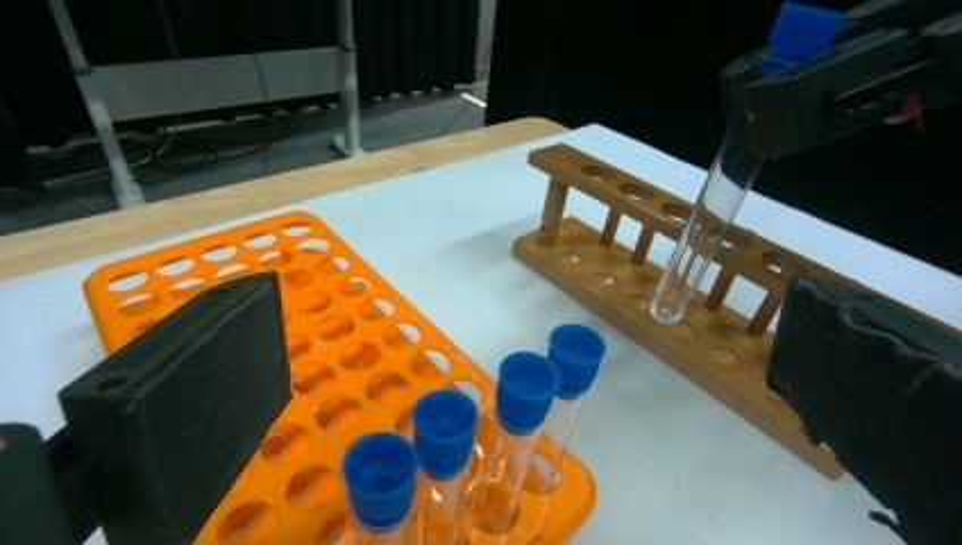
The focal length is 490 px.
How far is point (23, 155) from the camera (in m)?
1.255
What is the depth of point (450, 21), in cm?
240.2
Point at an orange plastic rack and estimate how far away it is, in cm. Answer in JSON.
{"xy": [373, 355], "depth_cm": 22.8}
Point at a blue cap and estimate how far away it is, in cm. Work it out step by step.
Location: (380, 459)
Edge pixels: (348, 481), (414, 481)
Size in pixels = 414 - 348 = 66 px
Physical size ≈ 1.4 cm
Distance = focal length × physical size / size in pixels = 490 × 1.4 / 66 = 10.4 cm
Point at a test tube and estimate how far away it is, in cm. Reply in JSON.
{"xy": [445, 412], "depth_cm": 12.2}
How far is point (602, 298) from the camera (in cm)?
32.7
